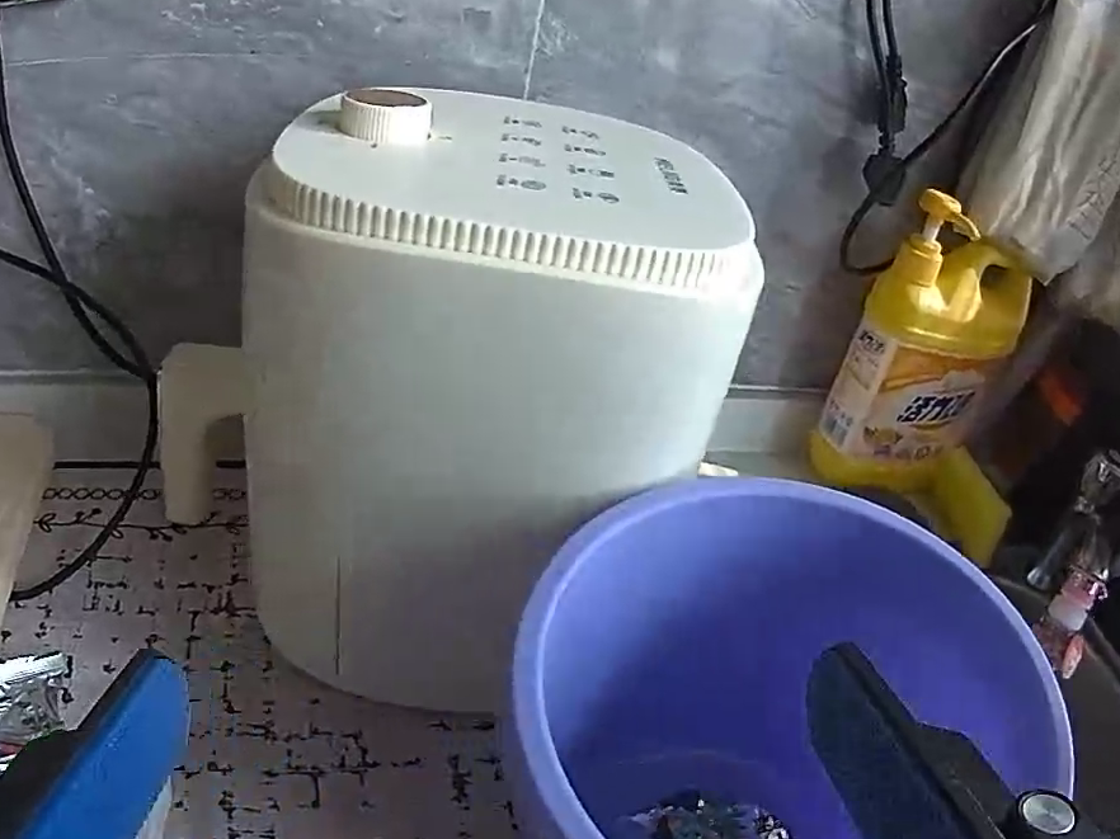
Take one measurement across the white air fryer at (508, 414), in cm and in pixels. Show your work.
Real size ~ 16.7 cm
Endpoints: (244, 287), (653, 485)
Size in pixels = sqrt((653 - 244)**2 + (485 - 287)**2) = 454 px
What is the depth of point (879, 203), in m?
0.455
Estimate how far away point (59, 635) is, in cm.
36.8
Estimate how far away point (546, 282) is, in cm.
23.3
